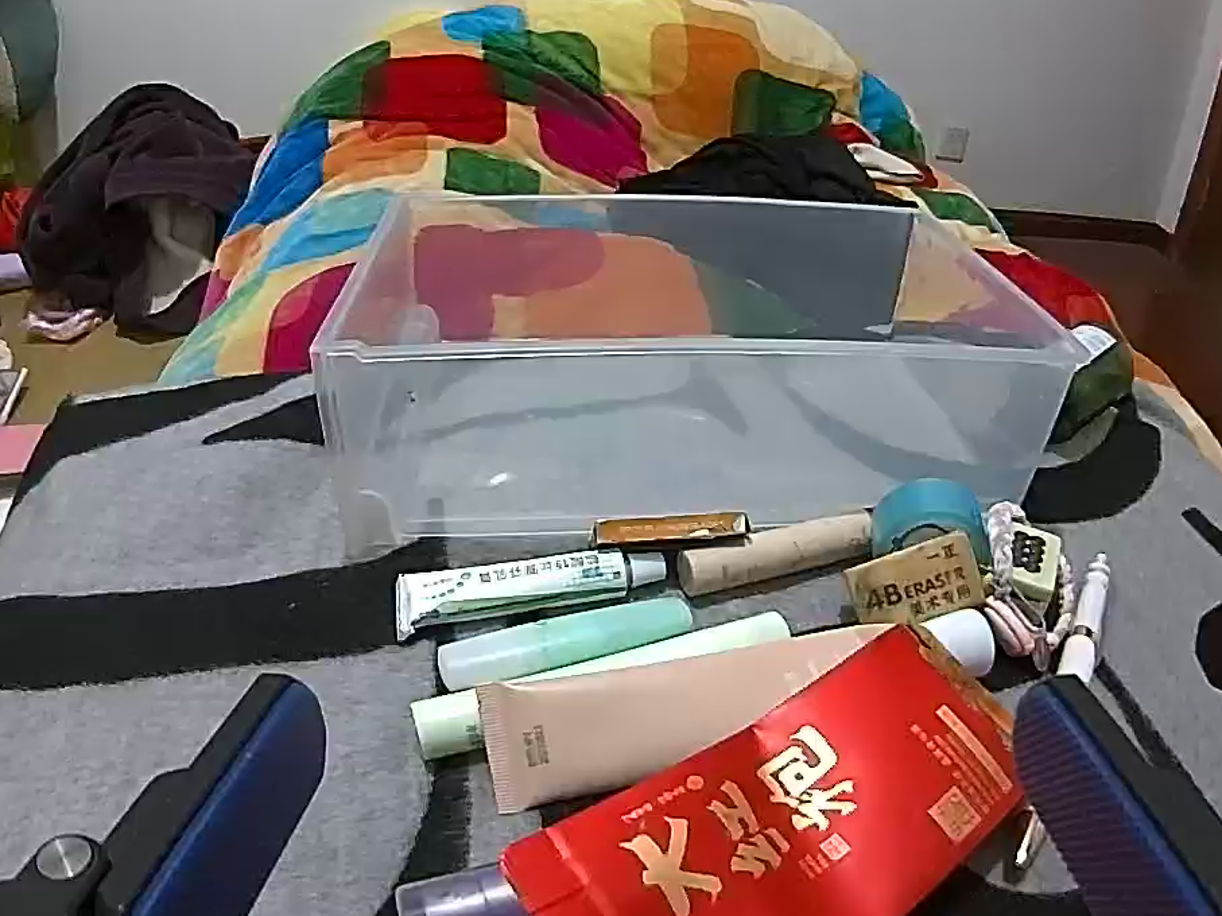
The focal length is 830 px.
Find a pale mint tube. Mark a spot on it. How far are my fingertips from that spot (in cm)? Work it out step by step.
Where the fingertips would meet: at (668, 662), depth ≈ 13.1 cm
Pale mint tube: at (544, 583), depth ≈ 24.2 cm
Ahead = object depth - fingertip depth = 24.2 - 13.1 = 11.1 cm
Right of the fingertips ≈ -3.7 cm
Down from the fingertips ≈ 0.6 cm
Straight-line distance = √(ahead² + right² + down²) = √(11.1² + (-3.7)² + 0.6²) = 11.7 cm
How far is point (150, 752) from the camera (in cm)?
18.3
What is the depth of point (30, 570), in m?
0.225
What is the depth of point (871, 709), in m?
0.177
